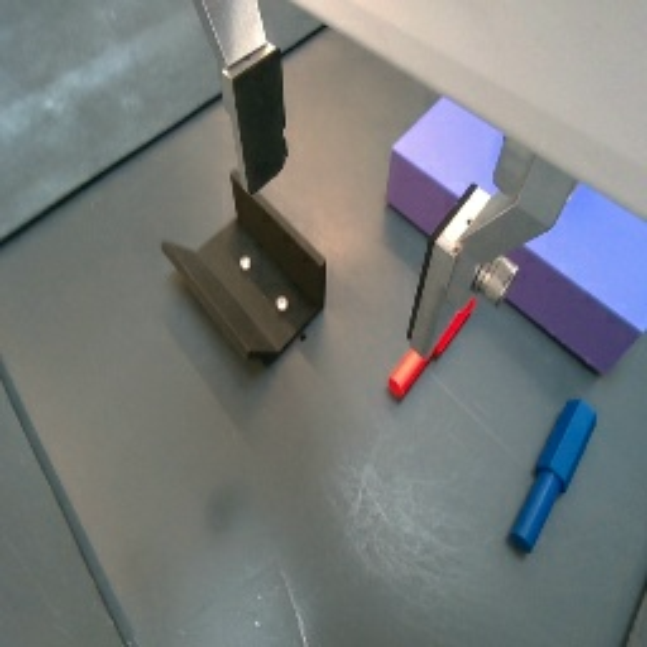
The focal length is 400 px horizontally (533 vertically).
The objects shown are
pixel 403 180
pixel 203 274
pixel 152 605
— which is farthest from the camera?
pixel 403 180

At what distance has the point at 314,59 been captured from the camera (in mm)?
535

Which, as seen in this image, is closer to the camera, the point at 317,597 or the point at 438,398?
the point at 317,597

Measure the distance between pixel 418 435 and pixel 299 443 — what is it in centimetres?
9.2

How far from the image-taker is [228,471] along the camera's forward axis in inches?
11.59

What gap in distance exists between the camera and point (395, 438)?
0.305 metres

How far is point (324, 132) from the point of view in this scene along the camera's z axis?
1.531ft

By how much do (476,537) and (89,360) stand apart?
324 mm

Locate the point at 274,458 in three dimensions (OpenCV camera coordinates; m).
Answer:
(-0.032, 0.077, 0.298)

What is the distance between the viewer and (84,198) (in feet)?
1.376

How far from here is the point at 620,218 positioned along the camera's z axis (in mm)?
332

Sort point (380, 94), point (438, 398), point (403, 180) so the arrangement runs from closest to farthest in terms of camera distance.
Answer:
point (438, 398) < point (403, 180) < point (380, 94)

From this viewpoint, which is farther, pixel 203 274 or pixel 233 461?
pixel 203 274

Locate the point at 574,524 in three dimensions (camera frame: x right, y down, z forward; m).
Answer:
(0.184, 0.107, 0.277)

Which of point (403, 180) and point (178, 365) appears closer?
point (178, 365)

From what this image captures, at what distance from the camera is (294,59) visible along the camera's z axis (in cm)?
53.4

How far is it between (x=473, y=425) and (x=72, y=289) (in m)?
0.368

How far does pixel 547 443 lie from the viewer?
0.960ft

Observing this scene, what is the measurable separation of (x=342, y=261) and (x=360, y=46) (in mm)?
300

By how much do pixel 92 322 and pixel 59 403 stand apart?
0.060m

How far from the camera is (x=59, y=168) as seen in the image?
40.9cm

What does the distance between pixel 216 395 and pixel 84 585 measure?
12.7 centimetres

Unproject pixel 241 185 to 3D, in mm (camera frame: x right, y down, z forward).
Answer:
(-68, -94, 358)
